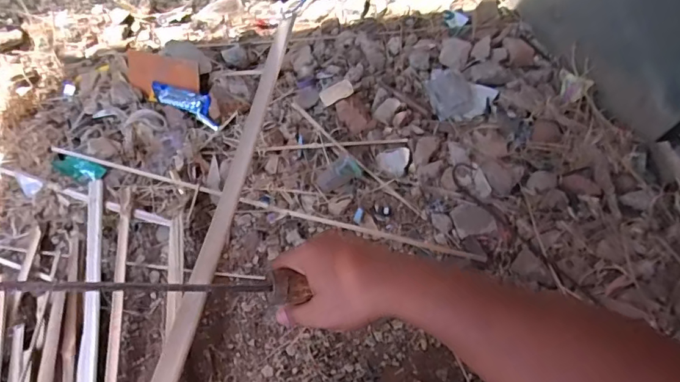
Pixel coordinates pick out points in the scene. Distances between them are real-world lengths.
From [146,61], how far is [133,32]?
319 millimetres

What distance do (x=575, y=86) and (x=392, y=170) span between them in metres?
0.494

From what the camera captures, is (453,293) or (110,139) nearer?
(453,293)

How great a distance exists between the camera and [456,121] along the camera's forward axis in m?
1.093

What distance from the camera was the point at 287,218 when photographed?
96.7cm

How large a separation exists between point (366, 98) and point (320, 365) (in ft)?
2.038

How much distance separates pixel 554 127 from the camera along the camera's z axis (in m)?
1.037

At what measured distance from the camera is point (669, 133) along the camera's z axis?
3.104 ft

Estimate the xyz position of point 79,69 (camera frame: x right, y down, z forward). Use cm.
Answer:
(-68.6, -32.1, 122.8)

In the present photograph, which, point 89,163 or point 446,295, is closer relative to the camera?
point 446,295

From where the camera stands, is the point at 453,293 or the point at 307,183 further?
the point at 307,183

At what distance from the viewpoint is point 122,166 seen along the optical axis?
1014mm

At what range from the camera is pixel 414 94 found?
1176 mm

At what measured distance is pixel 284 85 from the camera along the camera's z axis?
3.828 feet

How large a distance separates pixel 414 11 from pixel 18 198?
1100mm

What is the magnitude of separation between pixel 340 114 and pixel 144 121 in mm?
450

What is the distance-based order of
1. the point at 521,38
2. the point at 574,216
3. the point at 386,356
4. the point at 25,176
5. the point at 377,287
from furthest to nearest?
1. the point at 521,38
2. the point at 25,176
3. the point at 574,216
4. the point at 386,356
5. the point at 377,287

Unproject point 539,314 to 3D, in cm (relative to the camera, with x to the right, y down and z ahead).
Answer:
(13.5, 8.3, 31.4)

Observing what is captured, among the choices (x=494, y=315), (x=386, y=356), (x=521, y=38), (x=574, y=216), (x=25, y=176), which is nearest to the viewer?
(x=494, y=315)

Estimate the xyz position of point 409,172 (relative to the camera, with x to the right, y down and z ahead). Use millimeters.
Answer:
(152, -41, 1013)

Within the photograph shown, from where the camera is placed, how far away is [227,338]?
2.750 ft

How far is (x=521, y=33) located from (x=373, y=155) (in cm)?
62.1

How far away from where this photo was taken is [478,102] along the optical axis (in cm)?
110.2
